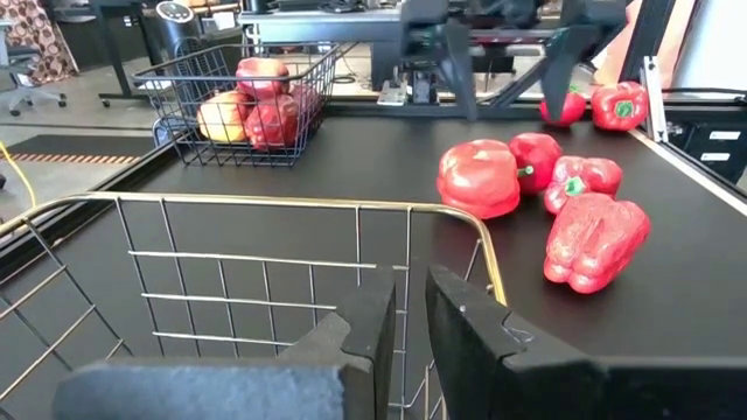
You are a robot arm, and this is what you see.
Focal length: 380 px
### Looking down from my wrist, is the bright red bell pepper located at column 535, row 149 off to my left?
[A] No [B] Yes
[A] No

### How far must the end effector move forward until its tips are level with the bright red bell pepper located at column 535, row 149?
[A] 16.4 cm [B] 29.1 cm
[B] 29.1 cm

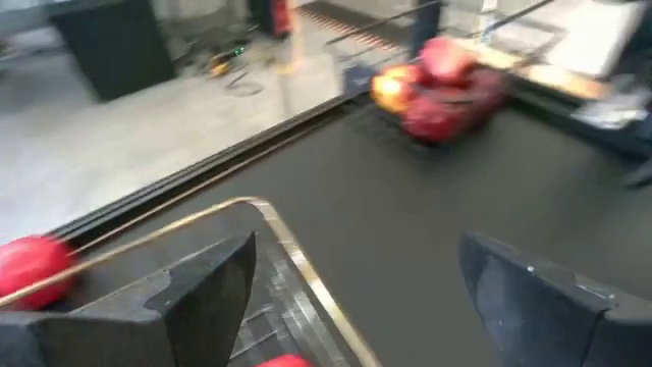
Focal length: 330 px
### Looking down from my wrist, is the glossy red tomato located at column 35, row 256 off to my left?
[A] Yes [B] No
[A] Yes

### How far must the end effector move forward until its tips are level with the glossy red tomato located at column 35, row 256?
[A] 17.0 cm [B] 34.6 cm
[A] 17.0 cm

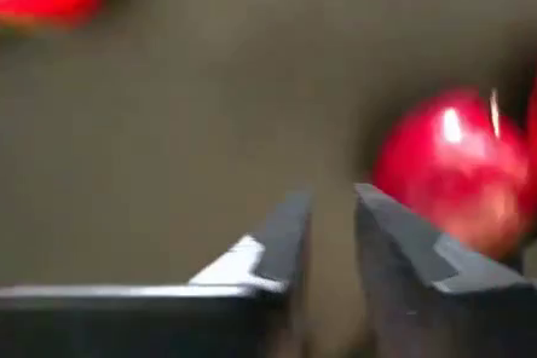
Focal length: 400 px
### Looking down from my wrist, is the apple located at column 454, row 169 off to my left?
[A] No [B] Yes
[A] No

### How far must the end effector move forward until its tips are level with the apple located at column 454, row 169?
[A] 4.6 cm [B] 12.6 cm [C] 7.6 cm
[C] 7.6 cm

